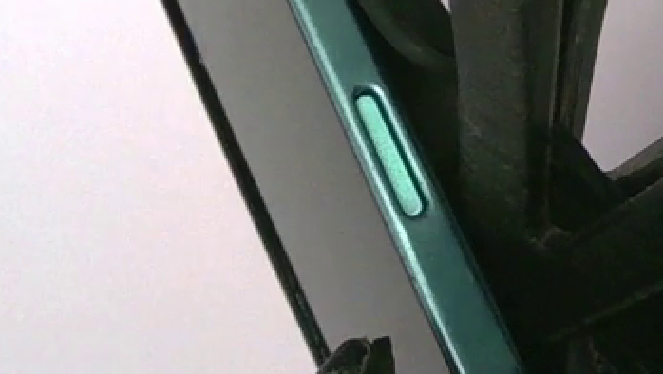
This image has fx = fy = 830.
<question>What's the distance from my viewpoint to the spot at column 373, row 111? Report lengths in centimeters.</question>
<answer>10.3</answer>
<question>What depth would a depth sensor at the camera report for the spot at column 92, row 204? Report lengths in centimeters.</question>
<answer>41.4</answer>
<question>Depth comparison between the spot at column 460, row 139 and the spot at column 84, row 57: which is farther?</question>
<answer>spot at column 84, row 57</answer>
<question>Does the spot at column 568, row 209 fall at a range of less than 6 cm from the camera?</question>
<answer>nope</answer>
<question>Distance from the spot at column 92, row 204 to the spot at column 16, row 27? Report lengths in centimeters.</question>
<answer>9.1</answer>
